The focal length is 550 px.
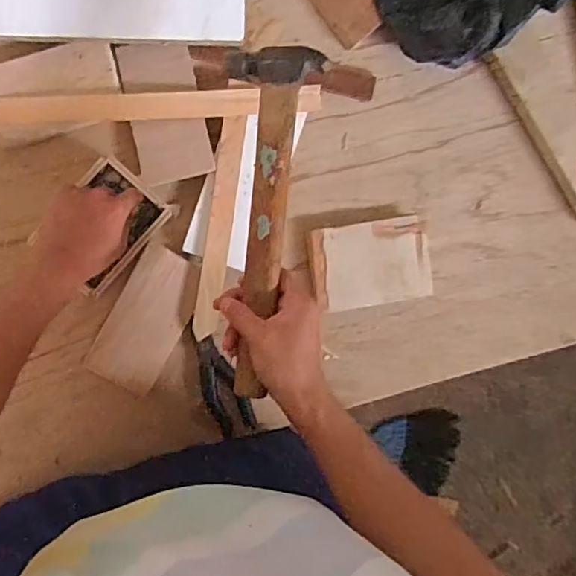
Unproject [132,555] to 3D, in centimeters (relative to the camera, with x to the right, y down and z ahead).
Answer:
(-10.3, 17.7, 35.6)

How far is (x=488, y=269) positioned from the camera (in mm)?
736

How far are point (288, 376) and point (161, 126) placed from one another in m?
0.315

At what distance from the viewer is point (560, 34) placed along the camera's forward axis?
719 mm

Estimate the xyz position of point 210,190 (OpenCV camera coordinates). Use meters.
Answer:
(-0.089, -0.110, 0.611)

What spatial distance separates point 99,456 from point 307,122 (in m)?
0.453

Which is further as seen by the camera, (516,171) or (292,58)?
(516,171)

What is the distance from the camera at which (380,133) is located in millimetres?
682

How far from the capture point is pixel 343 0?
0.642 m

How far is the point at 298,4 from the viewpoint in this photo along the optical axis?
2.067 feet

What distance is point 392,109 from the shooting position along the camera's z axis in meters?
0.679

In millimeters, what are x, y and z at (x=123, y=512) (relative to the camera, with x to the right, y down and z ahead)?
(-133, 181, 432)

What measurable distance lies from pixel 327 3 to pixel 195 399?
0.476 m

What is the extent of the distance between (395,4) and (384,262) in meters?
0.291

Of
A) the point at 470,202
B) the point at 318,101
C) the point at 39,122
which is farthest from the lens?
the point at 470,202

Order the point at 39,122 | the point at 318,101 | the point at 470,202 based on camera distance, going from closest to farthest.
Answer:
the point at 39,122 → the point at 318,101 → the point at 470,202

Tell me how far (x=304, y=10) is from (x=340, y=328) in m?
0.370

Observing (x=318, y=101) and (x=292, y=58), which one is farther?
(x=318, y=101)

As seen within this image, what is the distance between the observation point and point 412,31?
652mm

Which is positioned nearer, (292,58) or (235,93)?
(292,58)

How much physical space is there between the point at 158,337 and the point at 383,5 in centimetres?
45.8

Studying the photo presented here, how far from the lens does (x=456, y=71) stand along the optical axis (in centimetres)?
68.4

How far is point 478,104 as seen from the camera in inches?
27.66
